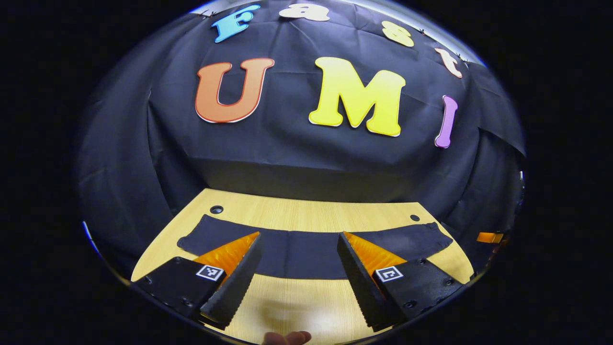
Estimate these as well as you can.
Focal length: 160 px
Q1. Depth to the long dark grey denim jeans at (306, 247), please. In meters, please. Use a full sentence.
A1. The distance between the lens and the long dark grey denim jeans at (306, 247) is 0.35 m.

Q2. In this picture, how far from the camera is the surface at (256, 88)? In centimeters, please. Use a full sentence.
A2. The surface at (256, 88) appears at a camera distance of 38 cm.

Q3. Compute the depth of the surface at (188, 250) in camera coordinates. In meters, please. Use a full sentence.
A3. The estimated depth of the surface at (188, 250) from the camera is 0.25 m.

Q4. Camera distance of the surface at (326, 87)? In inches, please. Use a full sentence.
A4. The surface at (326, 87) appears at a camera distance of 15 in.

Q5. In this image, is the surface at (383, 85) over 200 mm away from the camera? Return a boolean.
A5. true

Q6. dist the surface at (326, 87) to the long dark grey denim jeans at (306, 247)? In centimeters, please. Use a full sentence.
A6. The Euclidean distance from the surface at (326, 87) to the long dark grey denim jeans at (306, 247) measures 51 cm.

